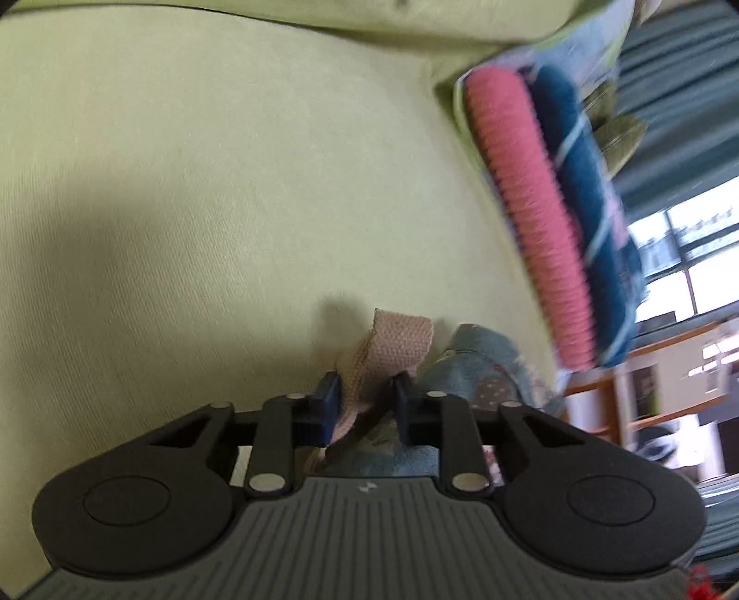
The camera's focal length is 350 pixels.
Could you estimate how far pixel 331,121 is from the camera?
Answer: Around 0.252 meters.
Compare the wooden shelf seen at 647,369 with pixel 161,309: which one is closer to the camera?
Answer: Pixel 161,309.
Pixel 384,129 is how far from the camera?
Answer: Around 0.308 meters.
